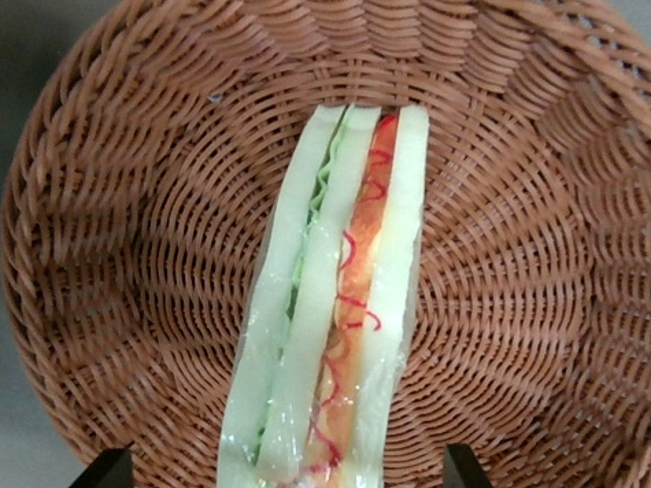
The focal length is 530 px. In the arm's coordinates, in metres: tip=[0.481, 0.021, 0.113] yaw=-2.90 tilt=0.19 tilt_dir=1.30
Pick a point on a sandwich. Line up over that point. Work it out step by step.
Sandwich: pixel (328, 355)
Where the gripper would land: (317, 451)
Gap right in the picture ≈ 0.003 m
Gap up in the picture ≈ 0.028 m
Picture right, in the arm's axes = (cos(yaw), sin(yaw)) = (cos(-2.90), sin(-2.90)) = (-0.971, -0.239)
Picture up, in the arm's axes = (-sin(yaw), cos(yaw)) = (0.239, -0.971)
Move = gap right × picture right + gap up × picture up = 0.003 × (-0.971, -0.239) + 0.028 × (0.239, -0.971) = (0.004, -0.028) m
Target = tip + move = (0.481, 0.021) + (0.004, -0.028) = (0.485, -0.007) m
Length of the move = √(0.004² + (-0.028)²) = 0.028 m
Lined up before the move (within 0.02 m)? 0.028 ≥ 0.02, so no
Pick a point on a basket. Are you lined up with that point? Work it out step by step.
Basket: pixel (573, 289)
Where the gripper would land: (317, 451)
Gap right in the picture ≈ 0.104 m
Gap up in the picture ≈ 0.020 m
Picture right, in the arm's axes = (cos(yaw), sin(yaw)) = (cos(-2.90), sin(-2.90)) = (-0.971, -0.239)
Picture up, in the arm's axes = (-sin(yaw), cos(yaw)) = (0.239, -0.971)
Move = gap right × picture right + gap up × picture up = 0.104 × (-0.971, -0.239) + 0.020 × (0.239, -0.971) = (-0.096, -0.044) m
Target = tip + move = (0.481, 0.021) + (-0.096, -0.044) = (0.385, -0.023) m
Length of the move = √((-0.096)² + (-0.044)²) = 0.106 m
Lined up (within 0.02 m)? 0.106 ≥ 0.02, so no
